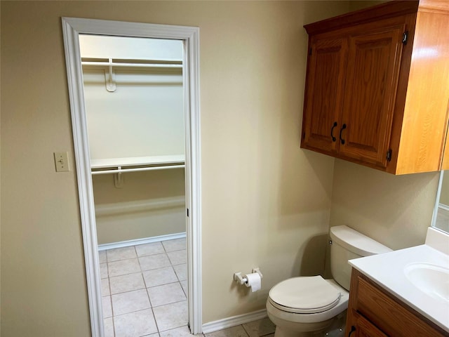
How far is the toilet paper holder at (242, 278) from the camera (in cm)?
223.8
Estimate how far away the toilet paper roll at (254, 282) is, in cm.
221.5
